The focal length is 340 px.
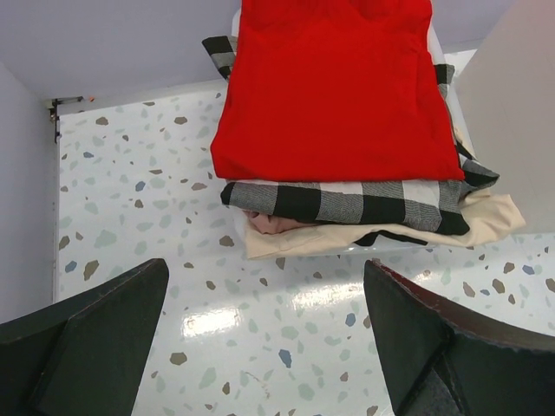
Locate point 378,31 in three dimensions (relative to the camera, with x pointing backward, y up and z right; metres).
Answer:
(-0.440, 0.235, 0.125)

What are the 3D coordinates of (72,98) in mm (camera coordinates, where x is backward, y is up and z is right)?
(-530, 178, -334)

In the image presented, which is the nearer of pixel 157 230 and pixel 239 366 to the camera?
pixel 239 366

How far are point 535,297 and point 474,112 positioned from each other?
26.8cm

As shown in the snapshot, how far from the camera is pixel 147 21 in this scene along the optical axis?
0.442m

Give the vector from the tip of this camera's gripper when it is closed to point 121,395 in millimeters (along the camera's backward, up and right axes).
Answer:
(43, -34, -42)

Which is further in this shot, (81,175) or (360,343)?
(81,175)

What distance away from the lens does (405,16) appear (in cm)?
44.5

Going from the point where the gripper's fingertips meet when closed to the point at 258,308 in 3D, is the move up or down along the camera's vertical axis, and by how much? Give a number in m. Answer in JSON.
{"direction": "down", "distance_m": 0.093}

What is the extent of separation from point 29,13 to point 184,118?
0.694ft

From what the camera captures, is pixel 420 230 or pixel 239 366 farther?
pixel 239 366

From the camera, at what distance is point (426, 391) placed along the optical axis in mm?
86

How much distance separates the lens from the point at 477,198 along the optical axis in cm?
34.5

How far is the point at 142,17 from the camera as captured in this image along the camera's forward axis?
435 mm

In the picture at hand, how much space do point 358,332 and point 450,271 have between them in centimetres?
14.5

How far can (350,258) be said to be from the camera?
43.5cm

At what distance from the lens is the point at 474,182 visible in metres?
0.328

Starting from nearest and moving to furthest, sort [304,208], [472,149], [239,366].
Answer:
1. [304,208]
2. [239,366]
3. [472,149]

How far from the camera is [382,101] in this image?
37.2 cm

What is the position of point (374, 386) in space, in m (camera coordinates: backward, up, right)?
(-0.382, -0.201, 0.104)

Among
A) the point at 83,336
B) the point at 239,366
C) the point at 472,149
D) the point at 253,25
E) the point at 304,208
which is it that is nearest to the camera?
the point at 83,336

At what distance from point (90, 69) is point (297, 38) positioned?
306 mm

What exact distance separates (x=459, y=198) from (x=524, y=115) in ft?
0.509

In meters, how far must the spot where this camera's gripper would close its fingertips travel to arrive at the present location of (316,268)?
0.290

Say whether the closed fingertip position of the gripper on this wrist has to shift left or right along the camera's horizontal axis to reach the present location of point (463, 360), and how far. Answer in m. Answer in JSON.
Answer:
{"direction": "right", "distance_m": 0.045}

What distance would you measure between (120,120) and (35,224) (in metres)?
0.184

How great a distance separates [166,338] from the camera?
39.3 cm
